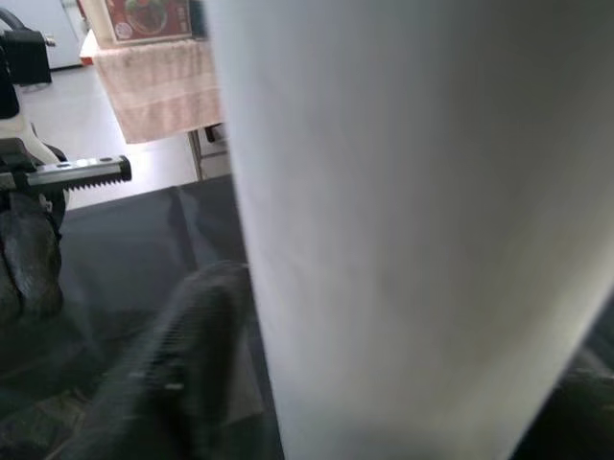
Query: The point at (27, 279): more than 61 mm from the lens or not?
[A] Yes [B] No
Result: [A] Yes
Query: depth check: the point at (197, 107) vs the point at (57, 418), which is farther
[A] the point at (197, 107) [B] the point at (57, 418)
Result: [A] the point at (197, 107)
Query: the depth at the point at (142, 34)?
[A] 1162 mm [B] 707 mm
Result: [B] 707 mm
